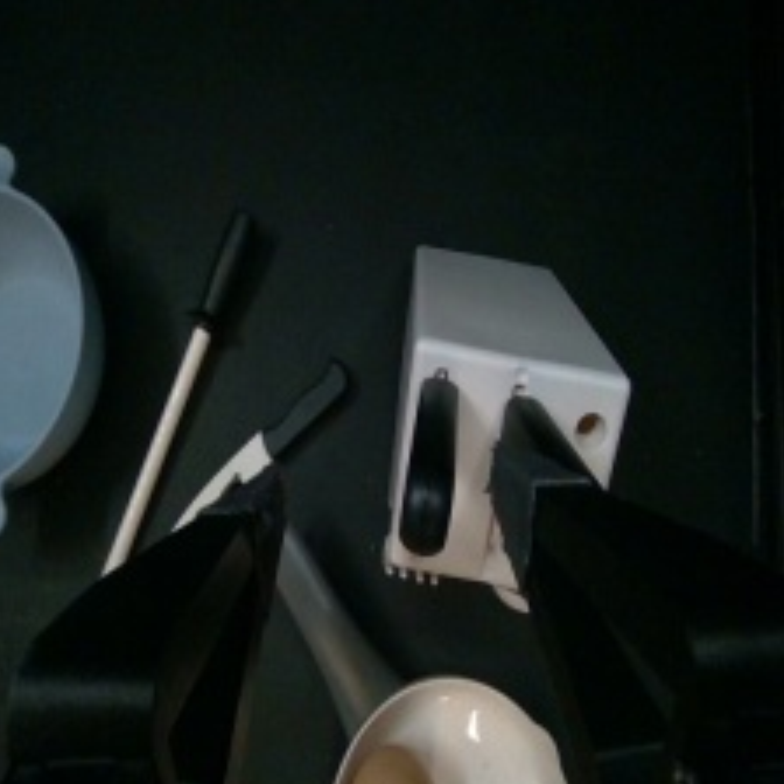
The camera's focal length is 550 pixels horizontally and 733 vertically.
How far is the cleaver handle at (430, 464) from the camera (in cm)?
14.4
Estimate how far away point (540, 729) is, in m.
0.262
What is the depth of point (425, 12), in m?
0.344
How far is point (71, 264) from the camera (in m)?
0.280
